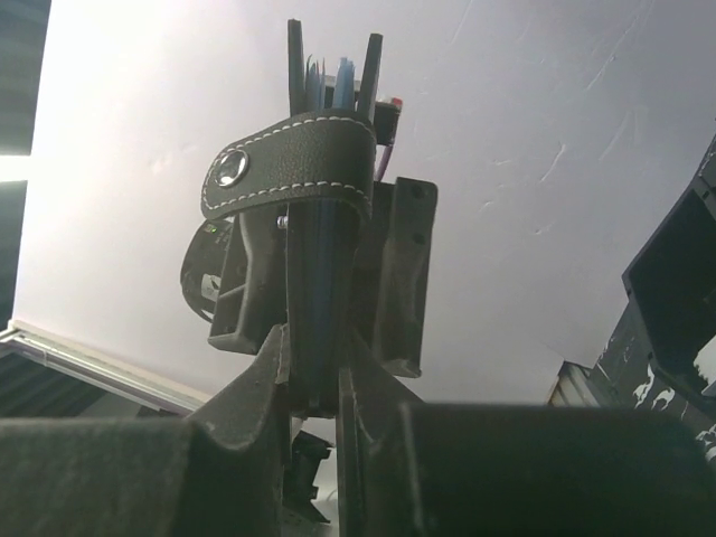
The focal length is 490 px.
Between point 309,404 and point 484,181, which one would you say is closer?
point 309,404

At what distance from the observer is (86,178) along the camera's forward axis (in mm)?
778

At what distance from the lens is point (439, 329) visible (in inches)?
30.12

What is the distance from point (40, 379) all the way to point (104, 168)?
2.864 metres

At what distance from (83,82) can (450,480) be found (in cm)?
88.8

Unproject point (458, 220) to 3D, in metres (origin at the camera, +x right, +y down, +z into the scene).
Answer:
(0.144, -0.069, 0.720)

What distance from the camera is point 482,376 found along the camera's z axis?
77.5 centimetres

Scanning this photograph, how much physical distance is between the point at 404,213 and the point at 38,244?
831mm

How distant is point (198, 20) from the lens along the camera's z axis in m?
0.692

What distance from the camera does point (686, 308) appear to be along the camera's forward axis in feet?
1.566

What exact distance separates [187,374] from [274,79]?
1.681ft

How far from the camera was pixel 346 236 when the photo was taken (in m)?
0.107

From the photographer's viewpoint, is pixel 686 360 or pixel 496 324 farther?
pixel 496 324

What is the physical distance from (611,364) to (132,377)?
75.2cm

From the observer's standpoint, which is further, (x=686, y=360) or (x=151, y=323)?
(x=151, y=323)

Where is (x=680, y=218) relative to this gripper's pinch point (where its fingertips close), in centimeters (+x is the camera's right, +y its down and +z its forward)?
(30.6, -6.6, 31.2)

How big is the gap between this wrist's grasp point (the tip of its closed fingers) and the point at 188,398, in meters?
0.760

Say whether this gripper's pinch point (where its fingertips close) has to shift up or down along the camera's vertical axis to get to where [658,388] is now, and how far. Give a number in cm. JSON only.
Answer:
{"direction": "down", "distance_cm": 10.6}

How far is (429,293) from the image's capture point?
0.753 m

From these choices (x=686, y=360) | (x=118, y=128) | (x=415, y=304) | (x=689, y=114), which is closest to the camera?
(x=415, y=304)

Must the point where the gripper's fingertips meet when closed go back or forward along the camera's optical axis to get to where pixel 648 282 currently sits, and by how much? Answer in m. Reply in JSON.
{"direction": "forward", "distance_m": 0.349}

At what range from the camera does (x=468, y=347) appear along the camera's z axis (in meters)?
0.766

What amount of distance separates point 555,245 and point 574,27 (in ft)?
0.935

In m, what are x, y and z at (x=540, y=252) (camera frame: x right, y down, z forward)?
(0.261, -0.023, 0.714)

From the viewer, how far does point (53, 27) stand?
722 millimetres

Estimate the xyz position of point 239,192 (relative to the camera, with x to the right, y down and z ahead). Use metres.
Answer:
(-0.027, -0.017, 0.109)

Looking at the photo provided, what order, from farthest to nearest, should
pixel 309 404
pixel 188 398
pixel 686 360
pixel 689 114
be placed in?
pixel 188 398 → pixel 689 114 → pixel 686 360 → pixel 309 404
